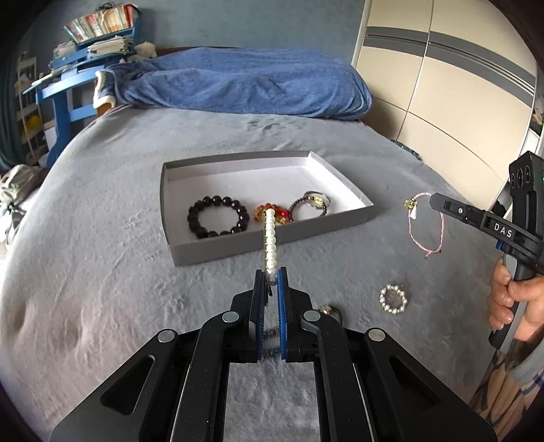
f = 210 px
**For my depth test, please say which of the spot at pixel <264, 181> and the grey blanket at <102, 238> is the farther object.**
the spot at pixel <264, 181>

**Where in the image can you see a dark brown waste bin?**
no dark brown waste bin in view

